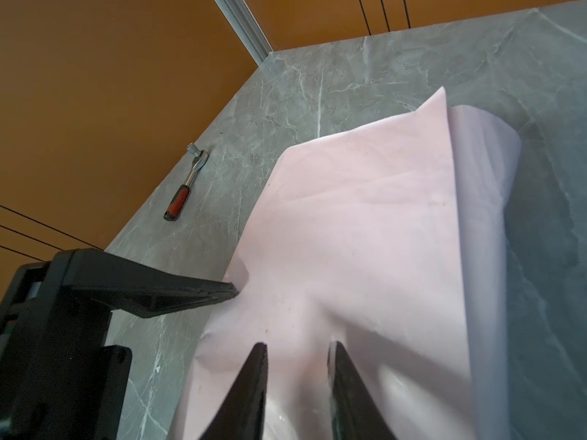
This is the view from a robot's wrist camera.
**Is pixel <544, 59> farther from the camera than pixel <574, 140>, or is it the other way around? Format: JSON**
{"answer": "pixel <544, 59>"}

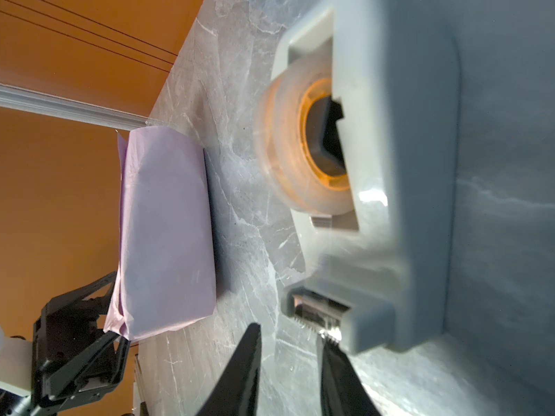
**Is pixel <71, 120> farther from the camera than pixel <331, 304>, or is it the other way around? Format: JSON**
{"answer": "pixel <71, 120>"}

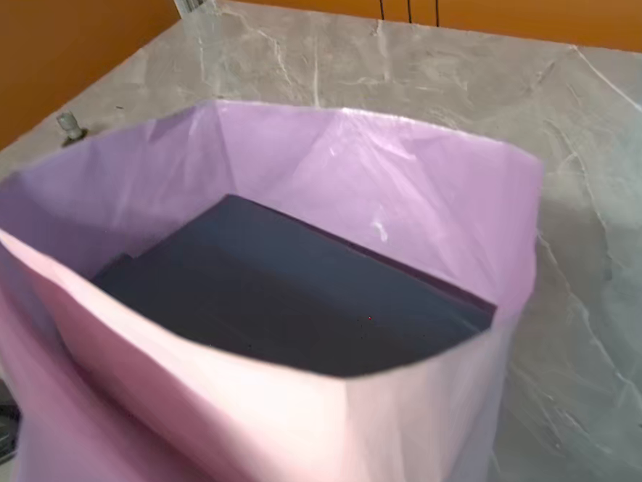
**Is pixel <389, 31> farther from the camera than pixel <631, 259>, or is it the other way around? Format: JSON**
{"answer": "pixel <389, 31>"}

